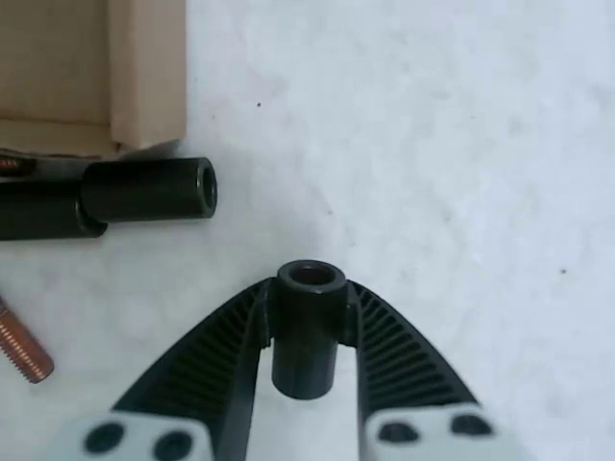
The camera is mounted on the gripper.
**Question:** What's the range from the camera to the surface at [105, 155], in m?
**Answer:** 0.100

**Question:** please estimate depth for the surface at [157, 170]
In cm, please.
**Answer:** 12.0

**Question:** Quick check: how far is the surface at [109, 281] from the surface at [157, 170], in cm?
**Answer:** 4.9

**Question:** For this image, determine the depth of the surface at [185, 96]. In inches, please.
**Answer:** 4.9

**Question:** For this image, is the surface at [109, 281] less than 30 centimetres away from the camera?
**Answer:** yes

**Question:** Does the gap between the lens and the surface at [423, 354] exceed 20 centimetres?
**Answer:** no

